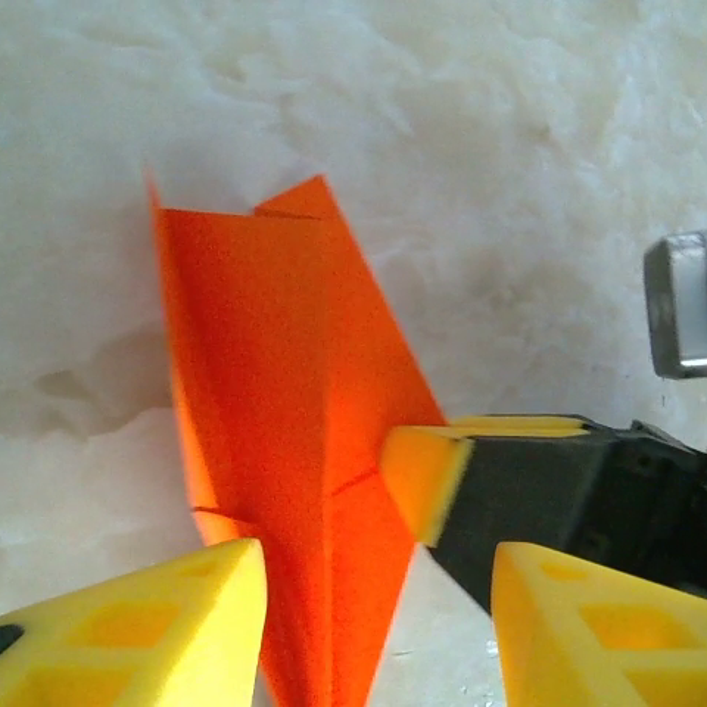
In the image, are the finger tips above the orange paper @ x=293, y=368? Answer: No.
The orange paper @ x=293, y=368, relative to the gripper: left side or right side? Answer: Left, judging by the image.
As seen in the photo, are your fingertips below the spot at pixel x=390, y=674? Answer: No.
